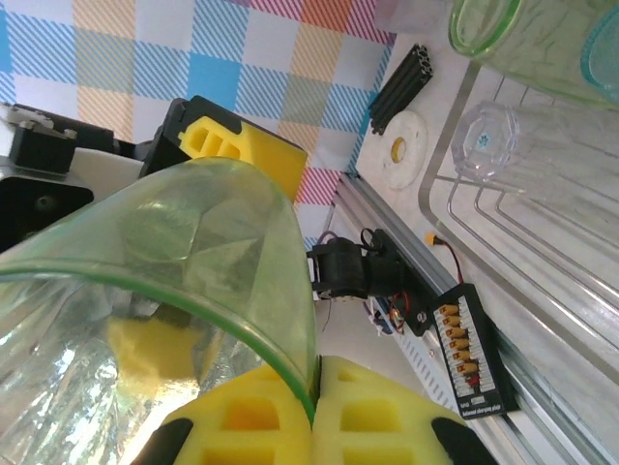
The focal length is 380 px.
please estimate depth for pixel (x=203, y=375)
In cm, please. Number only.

12.4

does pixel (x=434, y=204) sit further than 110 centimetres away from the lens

No

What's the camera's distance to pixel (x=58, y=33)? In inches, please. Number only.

22.8

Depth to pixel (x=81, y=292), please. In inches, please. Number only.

4.1

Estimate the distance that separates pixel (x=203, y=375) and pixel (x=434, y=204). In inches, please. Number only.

18.5

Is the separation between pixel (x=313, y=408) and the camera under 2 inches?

No

